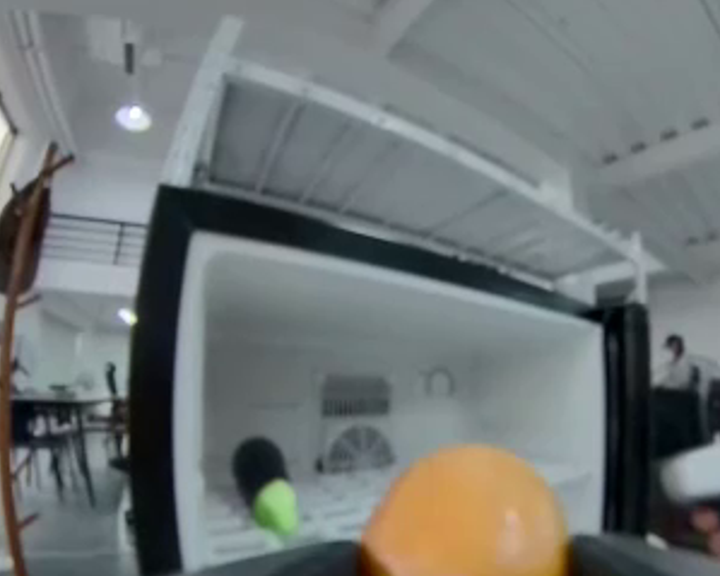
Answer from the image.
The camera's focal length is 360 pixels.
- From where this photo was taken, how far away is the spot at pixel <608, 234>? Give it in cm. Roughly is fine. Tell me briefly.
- 139 centimeters.
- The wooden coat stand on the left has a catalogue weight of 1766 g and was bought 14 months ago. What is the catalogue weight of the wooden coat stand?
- 1766 g
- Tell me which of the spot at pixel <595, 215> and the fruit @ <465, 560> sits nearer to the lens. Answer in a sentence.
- That's the fruit @ <465, 560>.
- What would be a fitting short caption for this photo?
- Bringing a fruit to an open fridge
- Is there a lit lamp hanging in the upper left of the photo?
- Yes, there is
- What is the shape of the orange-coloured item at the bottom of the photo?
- Round, like a ball
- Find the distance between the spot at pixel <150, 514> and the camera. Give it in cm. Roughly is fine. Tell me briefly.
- Maybe 14 centimeters.
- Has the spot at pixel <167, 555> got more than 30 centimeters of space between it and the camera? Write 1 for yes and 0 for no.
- 0
